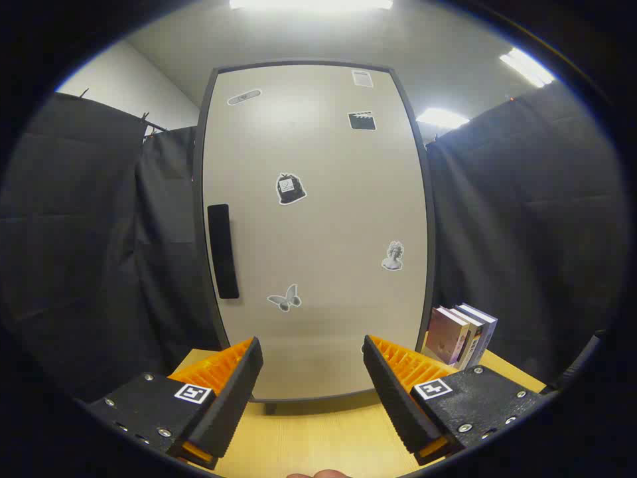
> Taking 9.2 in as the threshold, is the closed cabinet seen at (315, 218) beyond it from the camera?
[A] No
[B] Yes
B
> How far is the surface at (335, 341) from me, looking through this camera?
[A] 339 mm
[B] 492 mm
A
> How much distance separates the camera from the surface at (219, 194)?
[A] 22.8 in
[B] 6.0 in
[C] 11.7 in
C
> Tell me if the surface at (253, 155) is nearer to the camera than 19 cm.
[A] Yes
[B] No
B
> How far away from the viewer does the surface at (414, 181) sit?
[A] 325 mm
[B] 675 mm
A
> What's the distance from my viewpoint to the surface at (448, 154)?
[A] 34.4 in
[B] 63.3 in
A
